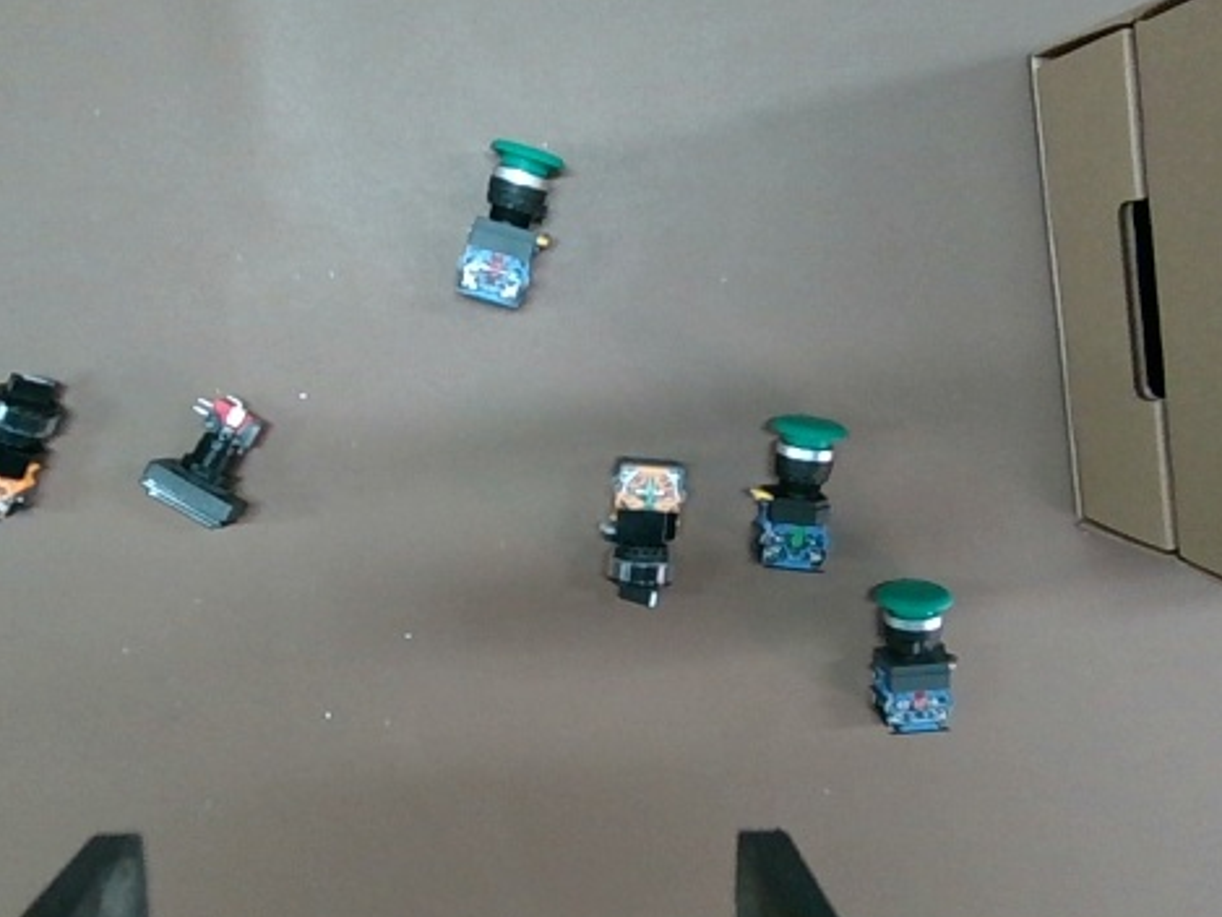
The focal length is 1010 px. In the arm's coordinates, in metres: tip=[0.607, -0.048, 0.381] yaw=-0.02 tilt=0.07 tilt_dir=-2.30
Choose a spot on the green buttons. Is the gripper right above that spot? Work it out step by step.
Green buttons: pixel (803, 496)
Spot straight below the gripper: (512, 482)
Gap right in the picture ≈ 0.151 m
Gap up in the picture ≈ -0.005 m
Picture right, in the arm's axes = (cos(yaw), sin(yaw)) = (cos(-0.02), sin(-0.02)) = (1.000, -0.020)
Picture up, in the arm's axes = (-sin(yaw), cos(yaw)) = (0.020, 1.000)
Move = gap right * picture right + gap up * picture up = 0.151 * (1.000, -0.020) + (-0.005) * (0.020, 1.000) = (0.151, -0.008) m
Goal = tip + move = (0.607, -0.048) + (0.151, -0.008) = (0.758, -0.056) m
Distance to move = sqrt(0.151^2 + (-0.008)^2) = 0.151 m
Lined up (within 0.02 m)? 0.151 >= 0.02, so no
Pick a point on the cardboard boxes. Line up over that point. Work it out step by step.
Cardboard boxes: pixel (1199, 261)
Spot straight below the gripper: (512, 482)
Gap right in the picture ≈ 0.282 m
Gap up in the picture ≈ 0.108 m
Picture right, in the arm's axes = (cos(yaw), sin(yaw)) = (cos(-0.02), sin(-0.02)) = (1.000, -0.020)
Picture up, in the arm's axes = (-sin(yaw), cos(yaw)) = (0.020, 1.000)
Move = gap right * picture right + gap up * picture up = 0.282 * (1.000, -0.020) + 0.108 * (0.020, 1.000) = (0.284, 0.102) m
Goal = tip + move = (0.607, -0.048) + (0.284, 0.102) = (0.891, 0.054) m
Distance to move = sqrt(0.284^2 + 0.102^2) = 0.302 m
Lined up to begin with (within 0.02 m)? 0.302 >= 0.02, so no
